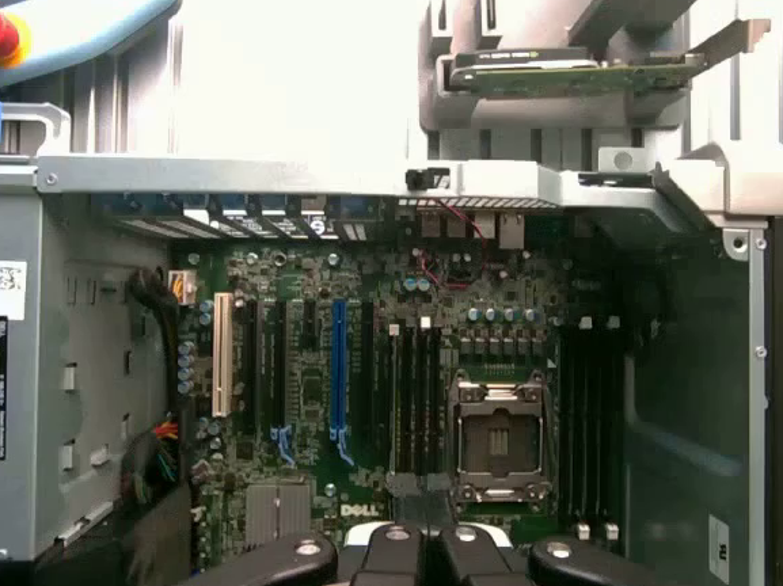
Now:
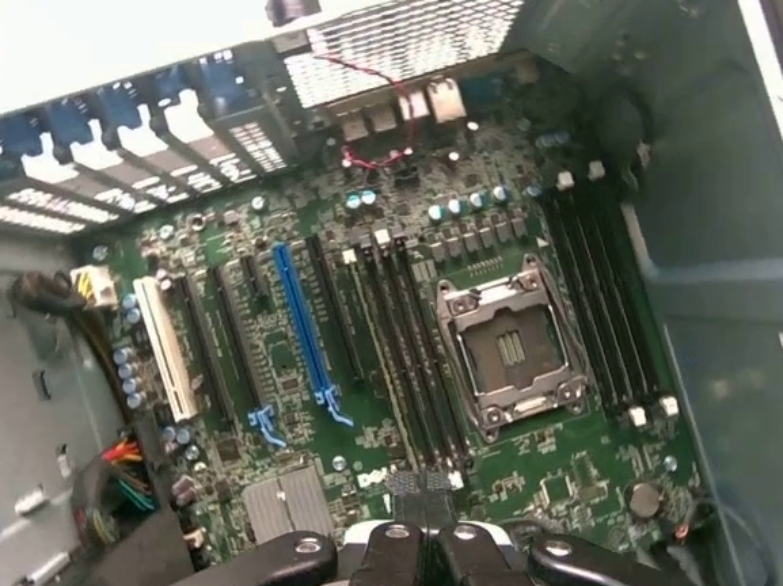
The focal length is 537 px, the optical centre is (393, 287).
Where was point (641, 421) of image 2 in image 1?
[584, 536]
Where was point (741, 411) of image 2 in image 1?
[665, 559]
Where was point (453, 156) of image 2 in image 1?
[503, 274]
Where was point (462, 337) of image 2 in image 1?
[462, 421]
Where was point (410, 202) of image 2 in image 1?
[455, 298]
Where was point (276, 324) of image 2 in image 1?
[315, 362]
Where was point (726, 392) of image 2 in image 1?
[661, 535]
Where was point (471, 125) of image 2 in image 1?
[525, 254]
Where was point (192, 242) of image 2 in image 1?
[269, 273]
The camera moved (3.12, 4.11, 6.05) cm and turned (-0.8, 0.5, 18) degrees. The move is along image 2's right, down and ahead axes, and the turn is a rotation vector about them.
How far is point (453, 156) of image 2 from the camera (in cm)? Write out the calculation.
Match in image 1: (503, 274)
Lens distortion: small
Without the rotation = (503, 274) rotated by (0.8, -0.5, -18) degrees = (488, 234)
Shift in y = 234 - 156 = 78 px
Pixels from centre = 234 - 287 = -53 px
Depth = (focal length × move down - pixels from centre × move ahead) / shift = (537 × 4.11 - (-53) × 6.05) / 78 = (2207.07 - (-320.65)) / 78 = 2527.72 / 78 = 32.4 cm
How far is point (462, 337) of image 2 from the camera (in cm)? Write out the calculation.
Match in image 1: (462, 421)
Lens distortion: small
Without the rotation = (462, 421) rotated by (0.8, -0.5, -18) degrees = (494, 386)
Shift in y = 386 - 337 = 49 px
Pixels from centre = 386 - 287 = 99 px
Depth = (focal length × move down - pixels from centre × move ahead) / shift = (537 × 4.11 - 99 × 6.05) / 49 = (2207.07 - 598.95) / 49 = 1608.12 / 49 = 32.8 cm
